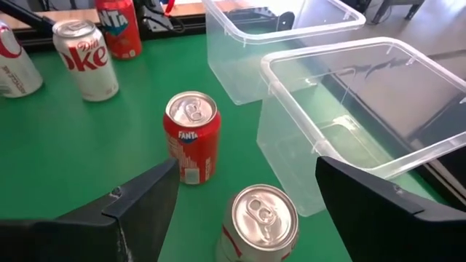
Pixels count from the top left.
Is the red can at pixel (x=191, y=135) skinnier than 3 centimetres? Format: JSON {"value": false}
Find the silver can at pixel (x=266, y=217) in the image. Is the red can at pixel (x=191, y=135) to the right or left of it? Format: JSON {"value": "left"}
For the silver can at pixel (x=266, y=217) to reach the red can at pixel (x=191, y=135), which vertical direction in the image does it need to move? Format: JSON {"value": "up"}
